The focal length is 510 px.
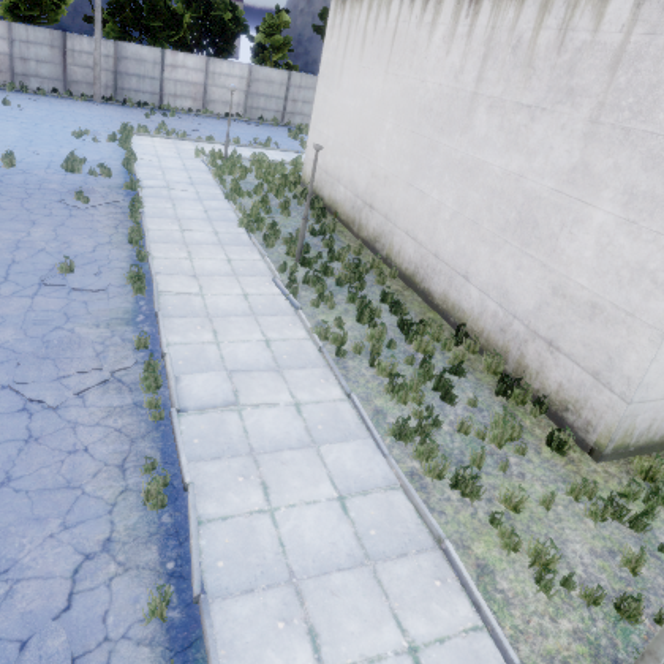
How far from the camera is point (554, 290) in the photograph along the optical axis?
970 centimetres

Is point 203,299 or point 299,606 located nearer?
point 299,606

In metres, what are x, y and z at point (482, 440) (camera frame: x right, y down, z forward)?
(2.59, 1.80, 9.08)

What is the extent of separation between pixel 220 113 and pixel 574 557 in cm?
3445

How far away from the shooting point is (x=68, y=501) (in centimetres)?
644

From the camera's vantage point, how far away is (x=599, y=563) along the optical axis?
24.2 ft

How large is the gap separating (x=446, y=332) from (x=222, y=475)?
22.6 ft

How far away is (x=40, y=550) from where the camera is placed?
5.86m

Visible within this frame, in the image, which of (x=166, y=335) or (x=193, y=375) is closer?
(x=193, y=375)

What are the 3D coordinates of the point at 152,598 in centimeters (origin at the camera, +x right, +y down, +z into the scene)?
(-186, 271, 553)

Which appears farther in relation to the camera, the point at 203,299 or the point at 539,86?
the point at 203,299

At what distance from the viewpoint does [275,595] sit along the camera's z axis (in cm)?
603

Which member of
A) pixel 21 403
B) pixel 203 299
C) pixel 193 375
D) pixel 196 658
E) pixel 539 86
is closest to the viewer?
pixel 196 658

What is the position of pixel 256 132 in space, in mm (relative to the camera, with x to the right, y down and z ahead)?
(-4866, -12988, 31251)

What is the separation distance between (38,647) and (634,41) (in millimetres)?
11165

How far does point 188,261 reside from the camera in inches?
508

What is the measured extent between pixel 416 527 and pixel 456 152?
868 centimetres

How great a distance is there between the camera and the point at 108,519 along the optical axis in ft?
20.9

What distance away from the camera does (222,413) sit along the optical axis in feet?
27.3

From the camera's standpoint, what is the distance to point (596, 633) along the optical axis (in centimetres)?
649

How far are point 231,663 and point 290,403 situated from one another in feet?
13.3

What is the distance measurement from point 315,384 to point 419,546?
3404mm

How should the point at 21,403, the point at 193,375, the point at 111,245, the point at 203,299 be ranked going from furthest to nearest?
the point at 111,245, the point at 203,299, the point at 193,375, the point at 21,403
